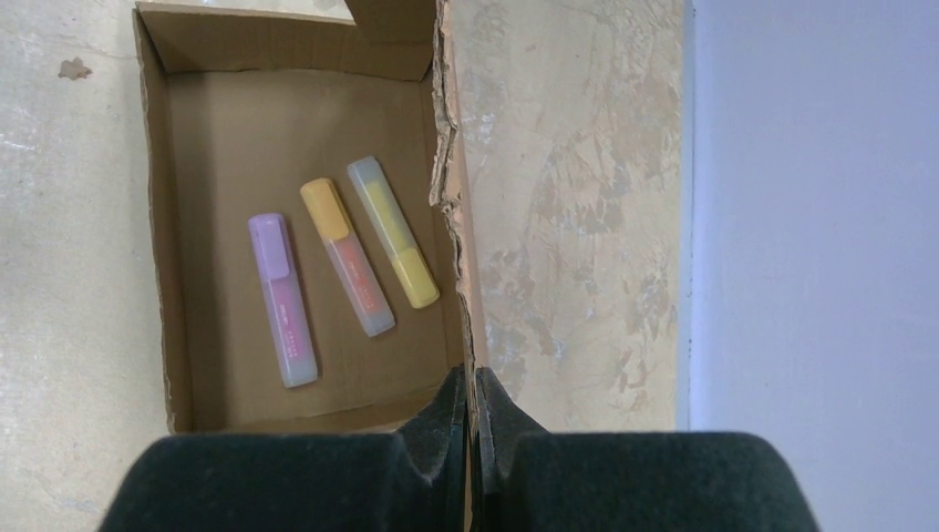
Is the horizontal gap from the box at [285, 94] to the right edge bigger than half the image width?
yes
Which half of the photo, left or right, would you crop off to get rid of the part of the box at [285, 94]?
left
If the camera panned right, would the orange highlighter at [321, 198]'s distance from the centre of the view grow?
yes
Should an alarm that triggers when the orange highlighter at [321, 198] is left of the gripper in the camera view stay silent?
no
